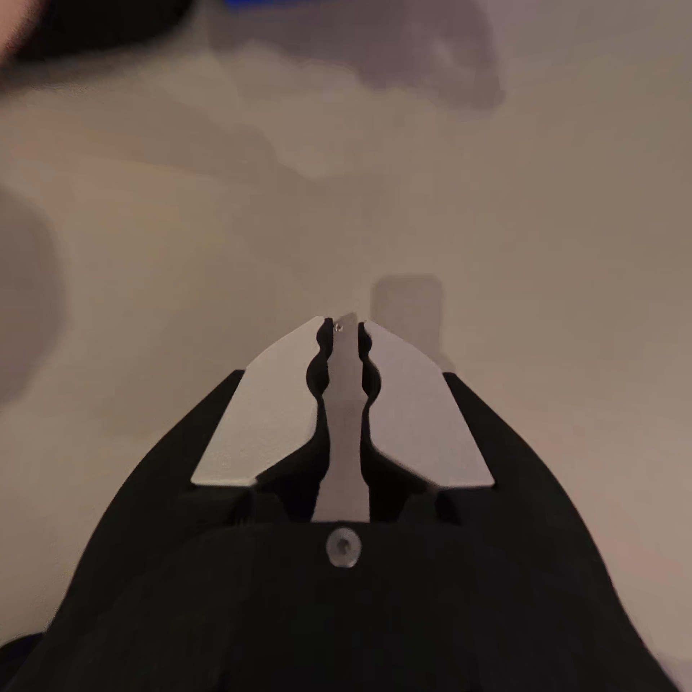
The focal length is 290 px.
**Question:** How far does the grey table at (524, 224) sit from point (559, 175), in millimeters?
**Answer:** 42mm.

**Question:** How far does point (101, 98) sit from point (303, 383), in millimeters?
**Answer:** 296mm.

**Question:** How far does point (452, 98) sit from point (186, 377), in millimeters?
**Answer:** 275mm.

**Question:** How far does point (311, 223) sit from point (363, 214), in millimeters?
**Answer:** 38mm.

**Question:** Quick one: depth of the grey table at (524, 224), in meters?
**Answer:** 0.199m.

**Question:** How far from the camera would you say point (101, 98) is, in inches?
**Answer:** 8.7in.

